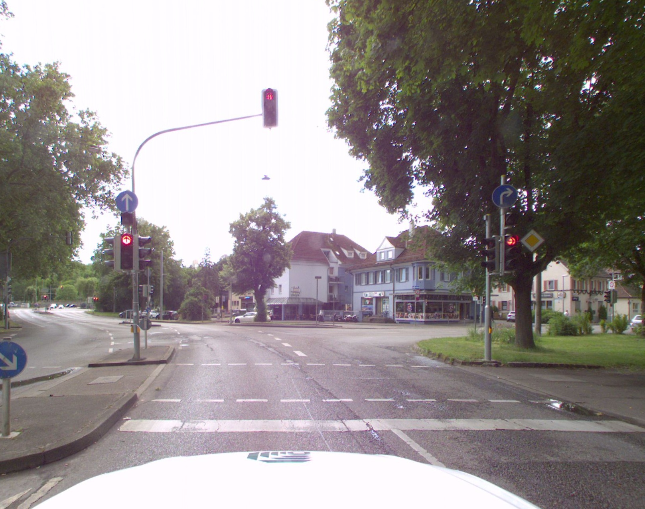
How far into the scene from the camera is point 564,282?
54784 millimetres

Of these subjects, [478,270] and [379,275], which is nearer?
[478,270]

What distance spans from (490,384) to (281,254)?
89.0 feet

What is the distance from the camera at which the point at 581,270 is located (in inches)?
986

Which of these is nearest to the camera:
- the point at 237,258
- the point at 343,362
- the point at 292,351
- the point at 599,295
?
the point at 343,362

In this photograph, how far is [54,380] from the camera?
292 inches

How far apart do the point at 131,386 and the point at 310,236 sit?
190 feet

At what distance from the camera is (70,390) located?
630cm

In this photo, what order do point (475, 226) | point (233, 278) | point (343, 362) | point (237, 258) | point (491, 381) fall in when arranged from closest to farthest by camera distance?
point (491, 381) → point (343, 362) → point (475, 226) → point (237, 258) → point (233, 278)

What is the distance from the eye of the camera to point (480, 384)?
8022 millimetres

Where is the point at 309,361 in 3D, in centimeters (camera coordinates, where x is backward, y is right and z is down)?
(-1066, -42, 297)

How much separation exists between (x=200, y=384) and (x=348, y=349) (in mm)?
8196

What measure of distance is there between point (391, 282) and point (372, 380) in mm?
41669

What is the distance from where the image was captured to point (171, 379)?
743cm

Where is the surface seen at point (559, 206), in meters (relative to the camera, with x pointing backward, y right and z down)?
(-13.26, 7.14, -1.36)

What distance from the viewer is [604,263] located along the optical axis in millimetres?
25792

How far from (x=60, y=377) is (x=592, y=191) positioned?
48.1 ft

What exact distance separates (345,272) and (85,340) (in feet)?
157

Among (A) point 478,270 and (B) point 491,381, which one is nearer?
(B) point 491,381

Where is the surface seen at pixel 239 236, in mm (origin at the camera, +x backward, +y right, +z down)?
(-35193, -7765, -1584)

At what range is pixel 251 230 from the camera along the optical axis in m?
33.6

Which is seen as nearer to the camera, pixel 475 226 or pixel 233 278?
pixel 475 226

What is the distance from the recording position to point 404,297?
1859 inches
